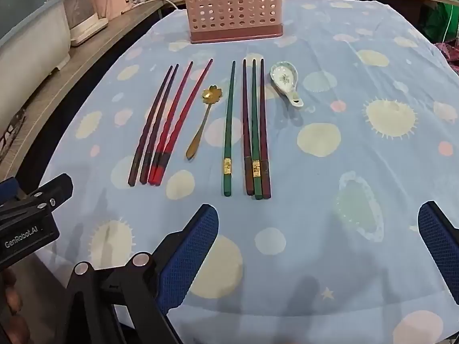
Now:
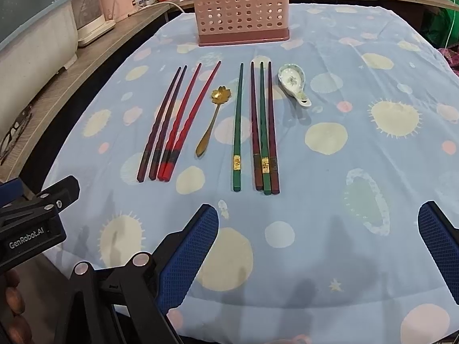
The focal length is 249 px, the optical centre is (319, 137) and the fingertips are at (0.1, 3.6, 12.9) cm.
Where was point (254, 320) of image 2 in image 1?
[249, 328]
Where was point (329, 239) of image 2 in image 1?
[324, 244]
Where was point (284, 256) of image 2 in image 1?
[276, 263]
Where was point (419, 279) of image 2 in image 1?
[412, 286]
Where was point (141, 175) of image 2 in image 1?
[132, 179]
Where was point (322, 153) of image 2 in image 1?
[315, 155]
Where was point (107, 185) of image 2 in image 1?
[98, 189]
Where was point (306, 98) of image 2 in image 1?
[298, 98]
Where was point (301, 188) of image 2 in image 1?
[292, 192]
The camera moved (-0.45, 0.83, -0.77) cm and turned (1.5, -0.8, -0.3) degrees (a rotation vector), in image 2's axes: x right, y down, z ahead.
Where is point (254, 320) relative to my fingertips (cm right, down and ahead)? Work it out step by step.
In image 1: (249, 328)
Lens distortion: too large to triangulate
Depth ~ 14.1 cm
Right of the camera ~ -4.7 cm
Down from the camera ~ 13.4 cm
From the fingertips = (right, down, depth) - fingertips = (-4.7, 13.4, 14.1) - (0.1, 3.6, 12.9) = (-4.8, 9.8, 1.2) cm
Would closing now pinch that exact spot? no
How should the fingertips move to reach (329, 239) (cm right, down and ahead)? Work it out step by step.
In image 1: (324, 244)
Lens distortion: too large to triangulate
Depth ~ 19.1 cm
Right of the camera ~ 0.8 cm
Down from the camera ~ 8.3 cm
From the fingertips = (right, down, depth) - fingertips = (0.8, 8.3, 19.1) - (0.1, 3.6, 12.9) = (0.7, 4.7, 6.2) cm
Would closing now pinch that exact spot? no
